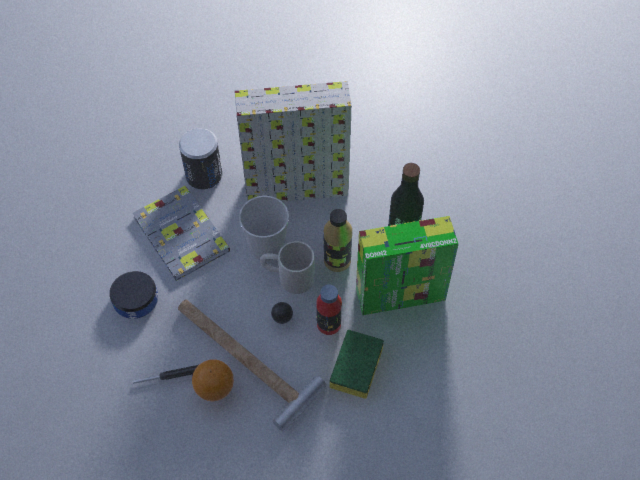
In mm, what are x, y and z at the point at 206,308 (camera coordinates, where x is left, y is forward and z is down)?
(209, 1740, 126)

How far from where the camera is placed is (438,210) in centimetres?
185.1

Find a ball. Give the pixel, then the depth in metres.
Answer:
(282, 312), 1.692 metres

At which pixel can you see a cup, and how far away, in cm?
(264, 223), 179.8 cm

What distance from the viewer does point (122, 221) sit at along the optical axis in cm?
184.1

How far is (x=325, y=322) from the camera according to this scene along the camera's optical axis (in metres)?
1.67

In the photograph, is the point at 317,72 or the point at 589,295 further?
the point at 317,72

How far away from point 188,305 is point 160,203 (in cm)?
24.2

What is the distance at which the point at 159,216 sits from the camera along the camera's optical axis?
1.83 metres

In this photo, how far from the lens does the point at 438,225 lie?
159.4 cm

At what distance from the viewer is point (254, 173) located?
177.4cm

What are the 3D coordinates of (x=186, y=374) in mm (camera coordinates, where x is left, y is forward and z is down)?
(235, 1661, 237)

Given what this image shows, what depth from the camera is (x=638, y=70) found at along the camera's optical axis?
204.0 cm

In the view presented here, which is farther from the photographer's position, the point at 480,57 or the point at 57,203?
the point at 480,57

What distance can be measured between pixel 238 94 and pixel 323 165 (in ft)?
0.74

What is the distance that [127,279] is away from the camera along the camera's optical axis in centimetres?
173.3

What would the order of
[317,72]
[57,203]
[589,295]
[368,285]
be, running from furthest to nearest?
[317,72] > [57,203] > [589,295] > [368,285]

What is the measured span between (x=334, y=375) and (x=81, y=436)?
44.4cm

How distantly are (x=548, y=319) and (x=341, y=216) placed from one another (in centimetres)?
42.8
